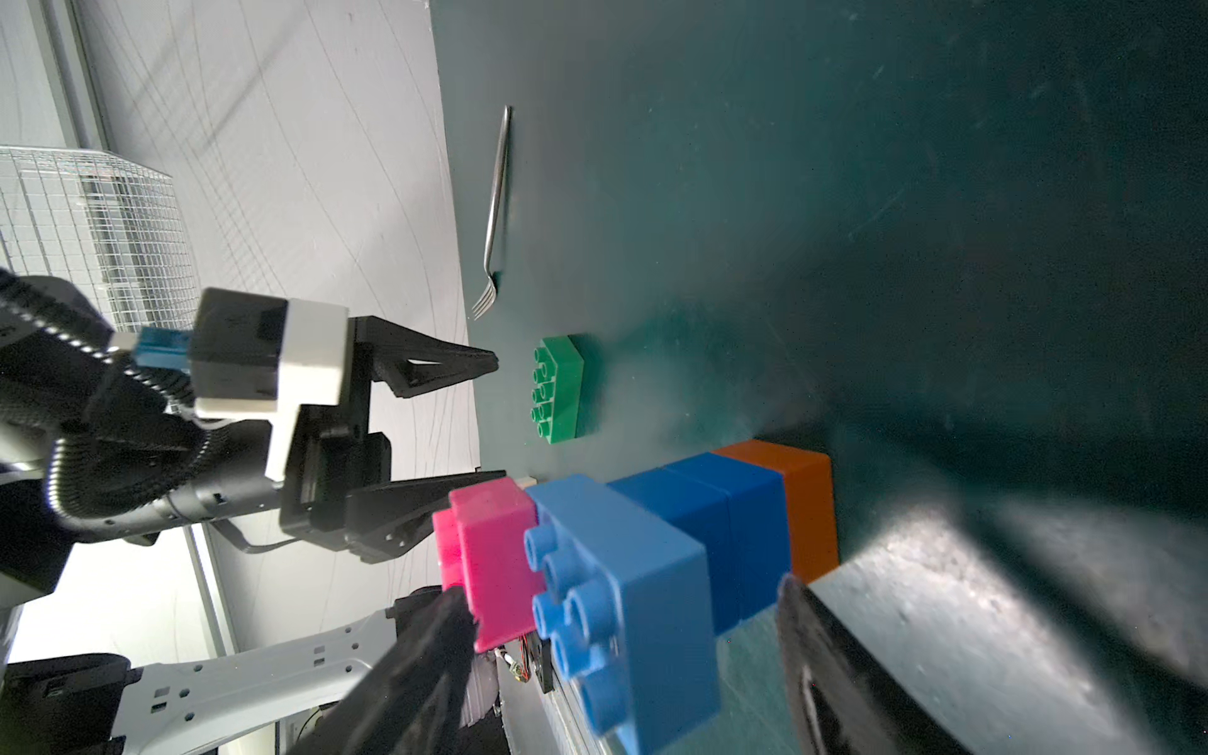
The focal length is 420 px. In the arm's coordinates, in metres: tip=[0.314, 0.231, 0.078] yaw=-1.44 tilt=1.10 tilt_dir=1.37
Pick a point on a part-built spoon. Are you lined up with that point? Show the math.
Part-built spoon: at (740, 523)
Spot straight below the gripper: (704, 577)
Error right in the image ≈ 0.003 m
Error up in the image ≈ 0.013 m
Image right, in the arm's axes = (cos(yaw), sin(yaw)) = (cos(-1.44), sin(-1.44)) = (0.130, -0.991)
Image up, in the arm's axes = (-sin(yaw), cos(yaw)) = (0.991, 0.130)
Move = error right * image right + error up * image up = 0.003 * (0.130, -0.991) + 0.013 * (0.991, 0.130) = (0.013, -0.001) m
New position = tip + move = (0.314, 0.231) + (0.013, -0.001) = (0.327, 0.230) m
Length of the move = sqrt(0.013^2 + (-0.001)^2) = 0.013 m
Lined up (within 0.02 m)? 0.013 < 0.02, so yes
